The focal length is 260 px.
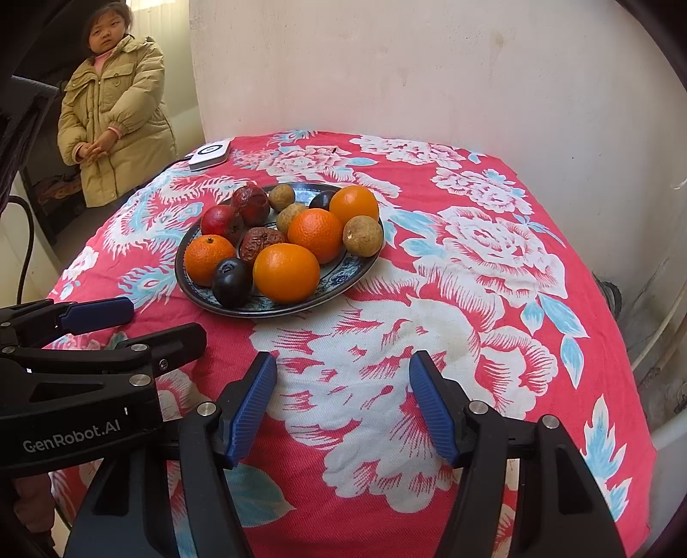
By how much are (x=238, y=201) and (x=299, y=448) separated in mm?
168

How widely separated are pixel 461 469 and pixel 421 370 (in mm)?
52

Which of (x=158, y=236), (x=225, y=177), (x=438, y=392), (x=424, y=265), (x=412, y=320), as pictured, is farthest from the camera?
(x=225, y=177)

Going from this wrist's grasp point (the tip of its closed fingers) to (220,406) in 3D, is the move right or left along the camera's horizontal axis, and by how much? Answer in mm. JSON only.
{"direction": "left", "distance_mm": 42}

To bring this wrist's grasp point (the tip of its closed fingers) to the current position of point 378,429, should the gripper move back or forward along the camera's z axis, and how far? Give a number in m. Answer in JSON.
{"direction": "back", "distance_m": 0.026}

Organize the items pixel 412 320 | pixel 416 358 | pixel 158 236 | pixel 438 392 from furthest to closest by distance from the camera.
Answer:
pixel 158 236, pixel 412 320, pixel 416 358, pixel 438 392

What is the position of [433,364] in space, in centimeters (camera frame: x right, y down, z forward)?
(3.6, 3.1, 10.1)

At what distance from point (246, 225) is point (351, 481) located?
0.184 meters

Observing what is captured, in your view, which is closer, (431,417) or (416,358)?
(431,417)

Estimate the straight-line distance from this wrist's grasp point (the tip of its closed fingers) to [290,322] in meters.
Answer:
0.038

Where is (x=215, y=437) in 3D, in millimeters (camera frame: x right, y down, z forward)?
(-39, 45, 63)

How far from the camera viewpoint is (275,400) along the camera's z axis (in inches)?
4.40

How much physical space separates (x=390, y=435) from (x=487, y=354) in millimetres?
69

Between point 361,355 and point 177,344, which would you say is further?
point 361,355

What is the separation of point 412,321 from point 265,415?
9.0cm

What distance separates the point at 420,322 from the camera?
0.462 ft

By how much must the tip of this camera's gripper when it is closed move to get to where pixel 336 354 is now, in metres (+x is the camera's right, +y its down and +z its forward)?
(-0.005, -0.004, 0.000)

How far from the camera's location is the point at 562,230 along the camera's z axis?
422 mm

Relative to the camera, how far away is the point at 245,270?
0.436 feet

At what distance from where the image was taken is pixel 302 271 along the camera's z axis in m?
0.126

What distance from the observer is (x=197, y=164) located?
30.8cm

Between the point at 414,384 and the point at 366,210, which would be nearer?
the point at 414,384

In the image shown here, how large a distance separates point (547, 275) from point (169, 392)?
27.2 centimetres

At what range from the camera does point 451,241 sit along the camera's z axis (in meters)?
0.191

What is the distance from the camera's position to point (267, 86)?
0.333 metres

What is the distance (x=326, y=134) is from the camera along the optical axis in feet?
1.257

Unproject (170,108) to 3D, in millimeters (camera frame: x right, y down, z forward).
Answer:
(-1014, -1052, 1016)
